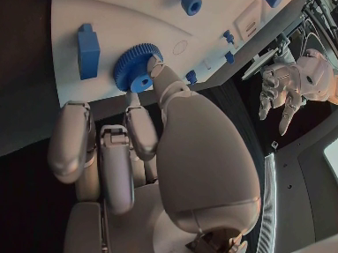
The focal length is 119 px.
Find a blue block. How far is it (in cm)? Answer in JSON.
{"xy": [88, 49], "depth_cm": 5.7}
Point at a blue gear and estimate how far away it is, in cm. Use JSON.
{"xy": [136, 67], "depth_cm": 11.7}
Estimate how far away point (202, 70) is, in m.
0.276
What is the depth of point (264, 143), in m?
2.308
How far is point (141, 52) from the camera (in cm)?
10.8
